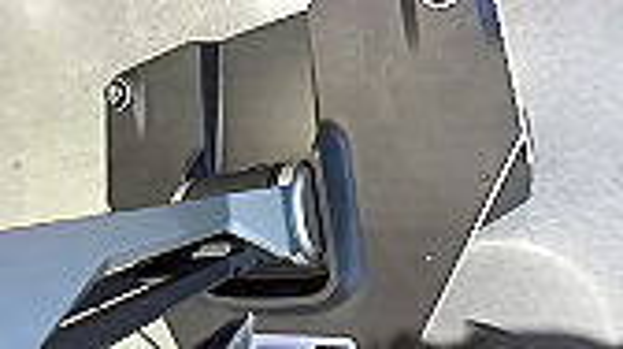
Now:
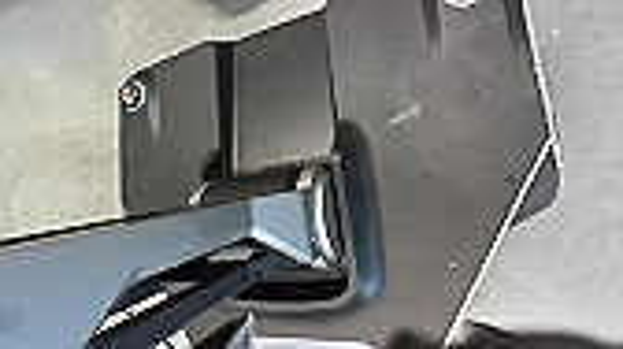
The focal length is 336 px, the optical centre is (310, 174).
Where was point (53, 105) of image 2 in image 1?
[39, 105]
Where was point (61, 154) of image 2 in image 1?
[49, 153]
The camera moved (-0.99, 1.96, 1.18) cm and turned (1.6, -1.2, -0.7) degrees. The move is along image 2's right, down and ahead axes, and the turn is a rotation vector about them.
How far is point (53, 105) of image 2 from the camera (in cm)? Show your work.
Same point in image 1: (39, 105)
Lens distortion: small
With the camera's turn undone = (39, 105) rotated by (-1.6, 1.2, 0.7) degrees = (53, 113)
Shift in y = 113 - 105 = 8 px, too small to triangulate
Depth by eye ≈ 110.0 cm
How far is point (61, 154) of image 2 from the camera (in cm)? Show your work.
Same point in image 1: (49, 153)
Lens distortion: small
With the camera's turn undone = (49, 153) rotated by (-1.6, 1.2, 0.7) degrees = (61, 160)
Shift in y = 160 - 154 = 6 px, too small to triangulate
Depth by eye ≈ 110.0 cm
